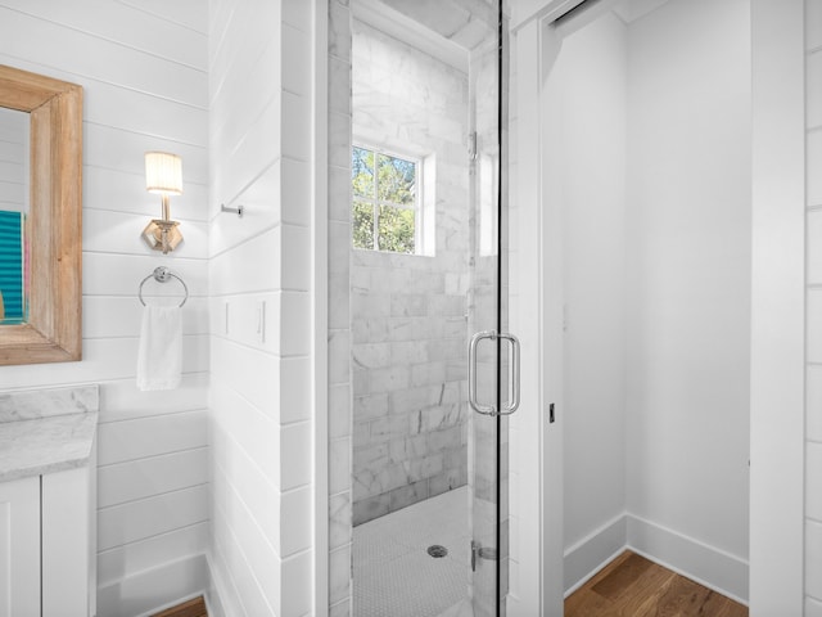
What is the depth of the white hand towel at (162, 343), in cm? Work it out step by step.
Edges: (162, 306), (158, 391)
Physical size: about 31.1 cm
Size in pixels = sqrt((162 - 158)^2 + (391 - 306)^2) = 85 px
Focal length: about 400 px
Distance from the camera = focal length * physical size / size in pixels = 400 * 31.1 / 85 = 146.4 cm
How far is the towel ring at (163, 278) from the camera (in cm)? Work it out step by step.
Edges: (137, 288), (188, 288)
Physical size: about 19.8 cm
Size in pixels = 188 - 137 = 51 px
Distance from the camera = focal length * physical size / size in pixels = 400 * 19.8 / 51 = 155.3 cm
